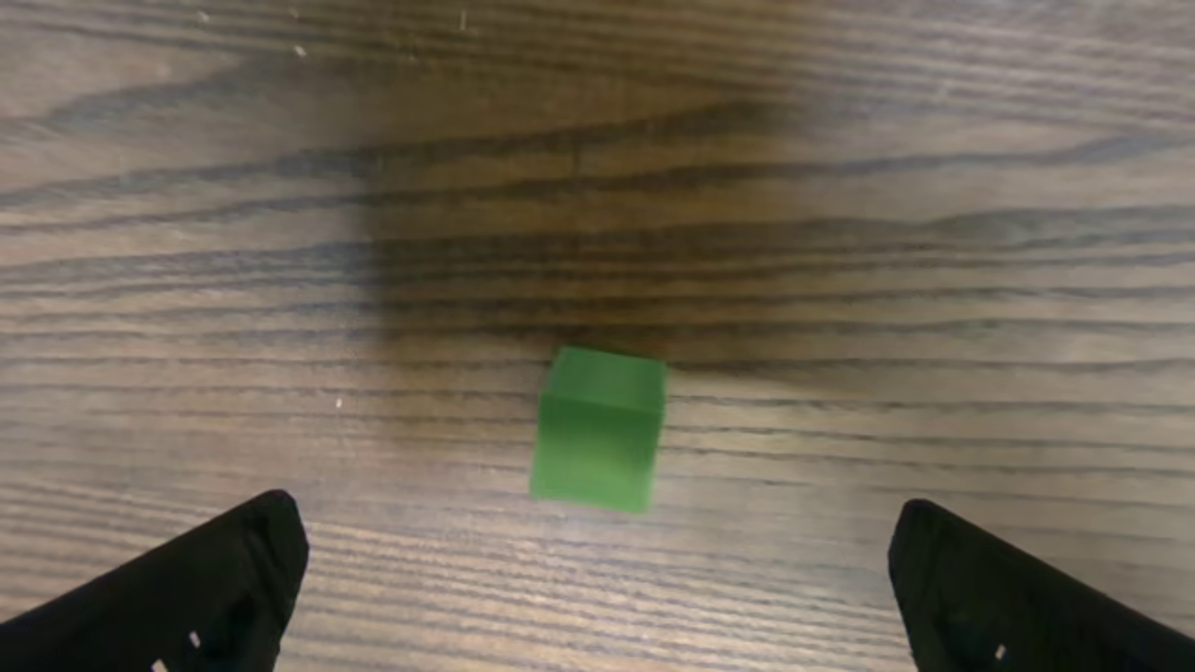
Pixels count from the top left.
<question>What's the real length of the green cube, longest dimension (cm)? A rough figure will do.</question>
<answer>3 cm</answer>
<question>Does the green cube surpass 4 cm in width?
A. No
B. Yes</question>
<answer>A.</answer>
